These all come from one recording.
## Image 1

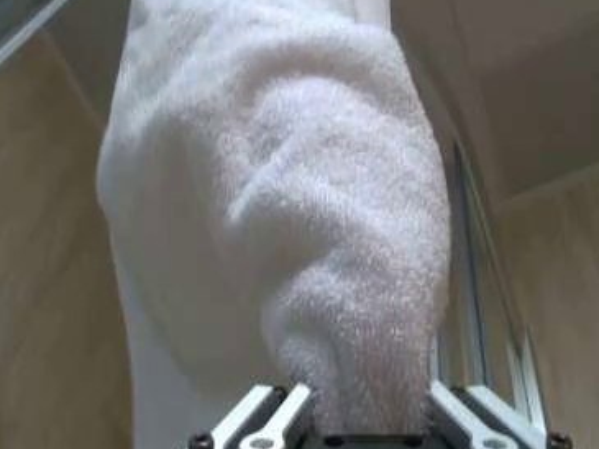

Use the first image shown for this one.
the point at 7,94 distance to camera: 118 centimeters
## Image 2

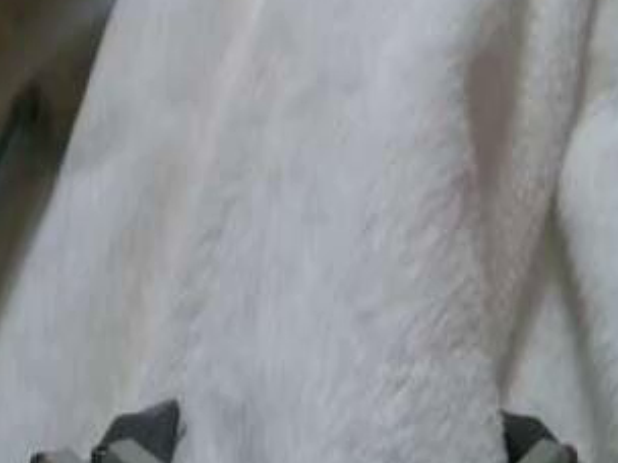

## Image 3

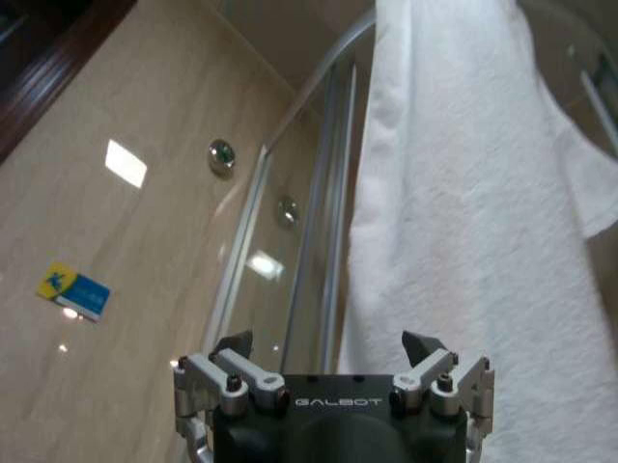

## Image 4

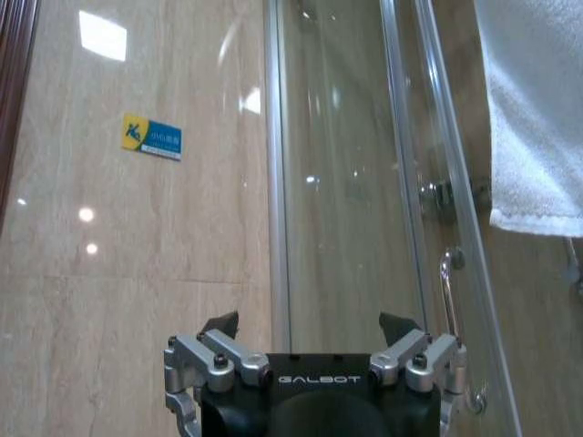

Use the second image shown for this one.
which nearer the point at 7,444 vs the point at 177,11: The point at 7,444
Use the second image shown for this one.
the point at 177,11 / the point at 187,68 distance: 3 centimeters
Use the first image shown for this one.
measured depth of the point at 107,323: 129 centimeters
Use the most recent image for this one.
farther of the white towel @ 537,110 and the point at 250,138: The point at 250,138
